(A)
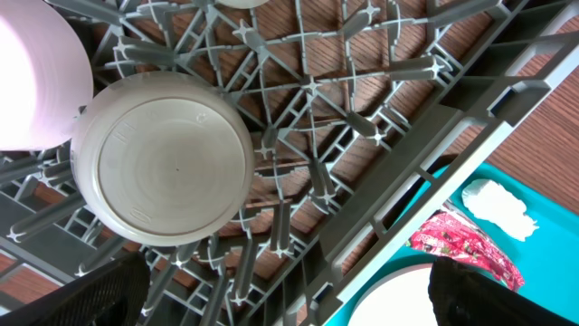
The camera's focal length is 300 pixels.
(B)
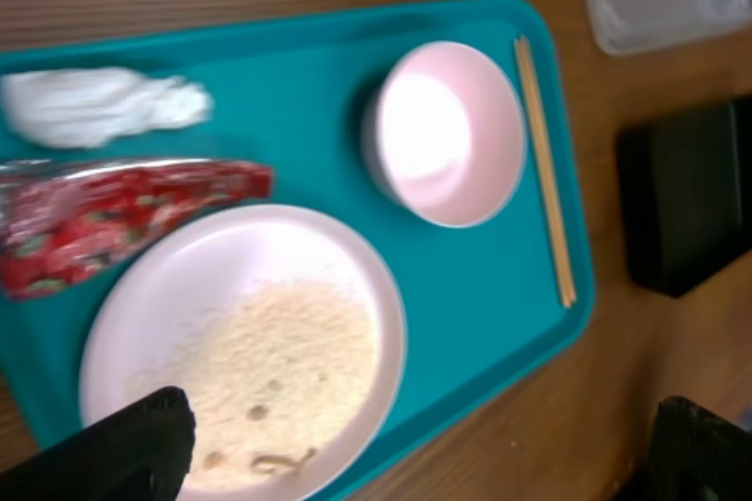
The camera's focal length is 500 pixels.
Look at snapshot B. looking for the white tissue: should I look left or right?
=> Left
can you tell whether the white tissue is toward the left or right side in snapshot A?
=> Right
